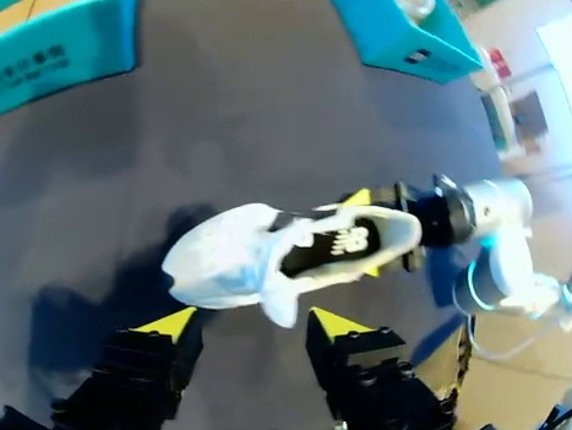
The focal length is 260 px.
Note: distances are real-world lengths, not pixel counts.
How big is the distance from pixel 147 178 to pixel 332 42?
1.321 ft

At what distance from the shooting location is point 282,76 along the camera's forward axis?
35.4 centimetres

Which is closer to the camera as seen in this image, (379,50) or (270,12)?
(270,12)

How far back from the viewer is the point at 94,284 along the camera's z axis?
0.777 feet

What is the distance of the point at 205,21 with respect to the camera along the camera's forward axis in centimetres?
30.8

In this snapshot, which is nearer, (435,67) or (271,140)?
(271,140)

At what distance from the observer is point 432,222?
29.6 cm

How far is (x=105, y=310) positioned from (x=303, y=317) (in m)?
0.260

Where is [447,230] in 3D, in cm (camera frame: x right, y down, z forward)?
(20.3, 2.0, 27.8)

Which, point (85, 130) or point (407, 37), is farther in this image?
point (407, 37)

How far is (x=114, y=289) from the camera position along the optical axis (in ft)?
0.810

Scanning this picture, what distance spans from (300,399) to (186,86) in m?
0.491

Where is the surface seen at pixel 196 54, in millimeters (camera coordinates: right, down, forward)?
(-121, -230, 301)

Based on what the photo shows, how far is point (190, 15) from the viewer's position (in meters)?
0.298

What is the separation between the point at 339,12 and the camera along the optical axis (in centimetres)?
42.1

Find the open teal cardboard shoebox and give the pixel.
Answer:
(48, 48)

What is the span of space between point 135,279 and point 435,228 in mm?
373

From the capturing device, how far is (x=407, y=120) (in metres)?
0.464

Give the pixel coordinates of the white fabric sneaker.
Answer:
[281,255]
